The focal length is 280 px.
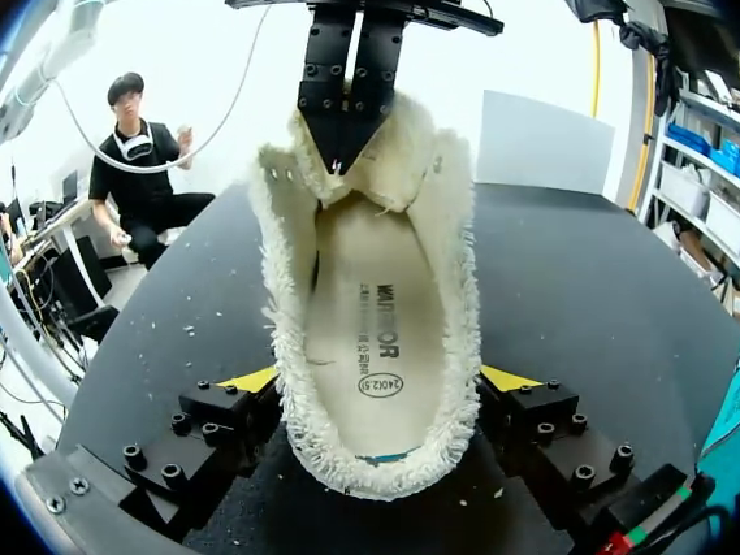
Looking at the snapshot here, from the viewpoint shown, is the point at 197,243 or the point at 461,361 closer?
the point at 461,361

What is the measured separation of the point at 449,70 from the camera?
1.114 m

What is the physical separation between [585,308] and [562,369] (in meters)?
0.066

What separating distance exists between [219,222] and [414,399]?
0.297 metres

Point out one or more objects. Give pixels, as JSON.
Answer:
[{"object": "tongue", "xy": [399, 159]}, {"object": "insole", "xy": [373, 317]}]

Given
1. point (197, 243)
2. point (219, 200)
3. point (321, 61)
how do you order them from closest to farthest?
point (321, 61)
point (197, 243)
point (219, 200)

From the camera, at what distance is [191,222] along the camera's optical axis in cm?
30.1

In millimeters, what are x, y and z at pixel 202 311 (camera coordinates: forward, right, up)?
(168, -119, -24)

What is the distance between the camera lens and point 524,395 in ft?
0.223

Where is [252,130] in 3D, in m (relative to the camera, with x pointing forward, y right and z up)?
(1.277, -0.662, 0.814)

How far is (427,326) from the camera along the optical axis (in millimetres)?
119

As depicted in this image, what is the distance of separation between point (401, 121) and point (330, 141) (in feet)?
0.124

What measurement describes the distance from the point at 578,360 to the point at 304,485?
6.09 inches

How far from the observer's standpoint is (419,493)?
8.1 cm

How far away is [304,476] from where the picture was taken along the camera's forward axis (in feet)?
0.289

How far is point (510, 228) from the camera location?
0.820 ft

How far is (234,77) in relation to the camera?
1075mm

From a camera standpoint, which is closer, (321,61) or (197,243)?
(321,61)
